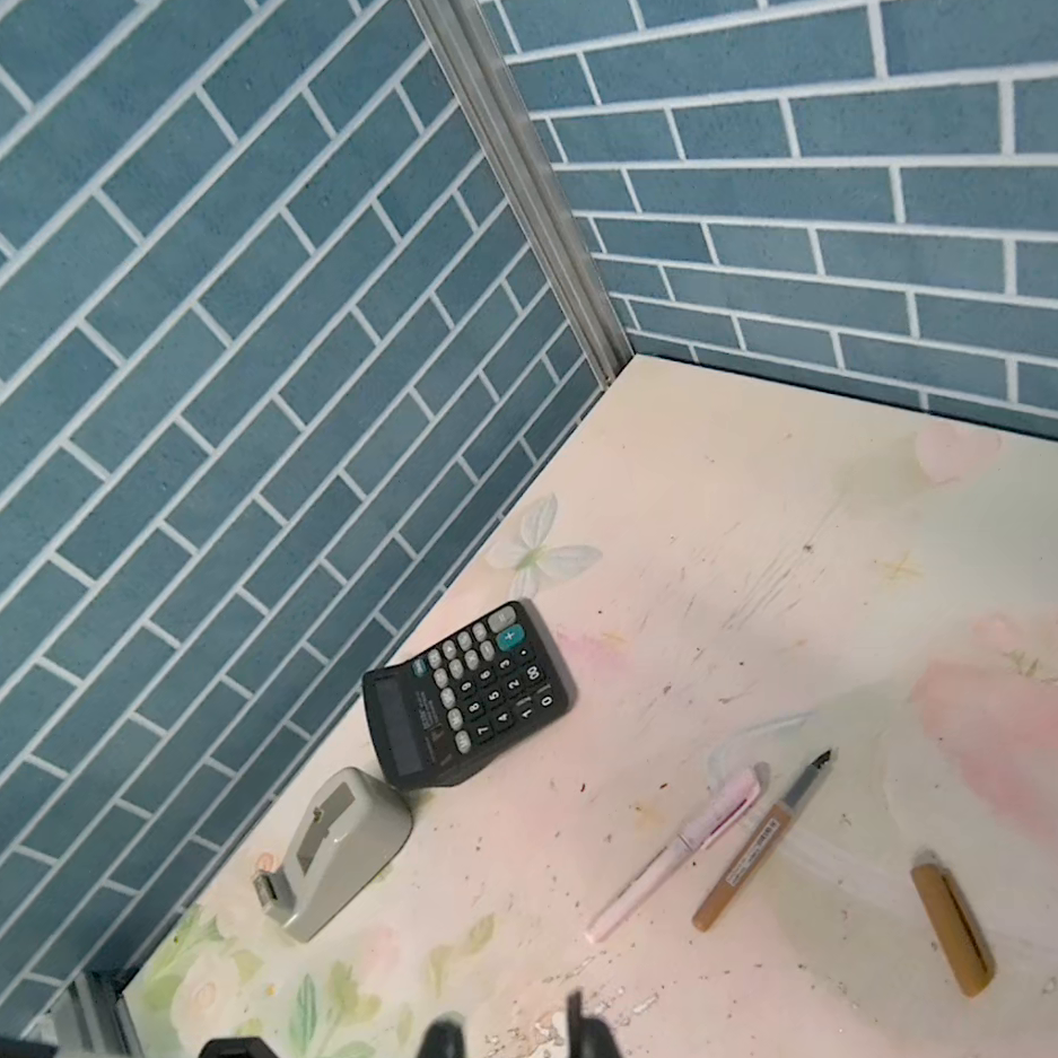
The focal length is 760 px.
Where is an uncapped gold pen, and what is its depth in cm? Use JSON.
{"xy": [763, 844], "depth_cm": 43.8}
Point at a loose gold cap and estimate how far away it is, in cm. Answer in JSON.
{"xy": [950, 928], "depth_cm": 37.1}
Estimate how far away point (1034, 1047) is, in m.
0.342
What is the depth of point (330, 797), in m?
0.567
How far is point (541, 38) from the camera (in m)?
0.541
